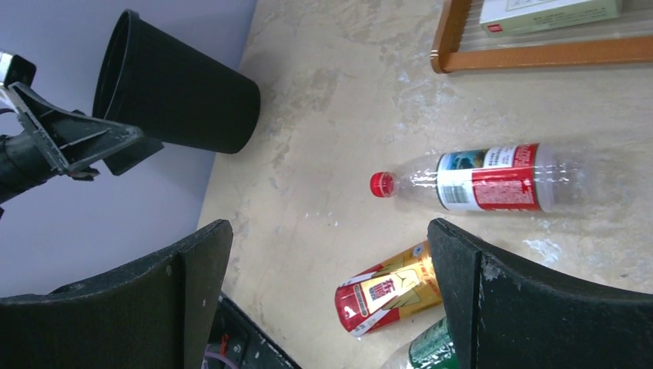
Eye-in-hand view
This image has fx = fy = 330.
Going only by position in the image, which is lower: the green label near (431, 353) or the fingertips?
In the image, the green label near (431, 353) appears lower than the fingertips.
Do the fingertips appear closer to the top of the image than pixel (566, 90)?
No.
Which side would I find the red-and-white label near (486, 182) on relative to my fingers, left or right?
Right.
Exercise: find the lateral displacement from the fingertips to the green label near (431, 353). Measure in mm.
Just about 94 mm to the right.
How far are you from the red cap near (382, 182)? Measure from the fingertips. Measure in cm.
Estimated at 26.7 cm.
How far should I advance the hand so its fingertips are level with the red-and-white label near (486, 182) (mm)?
Roughly 112 mm ahead of the tips.
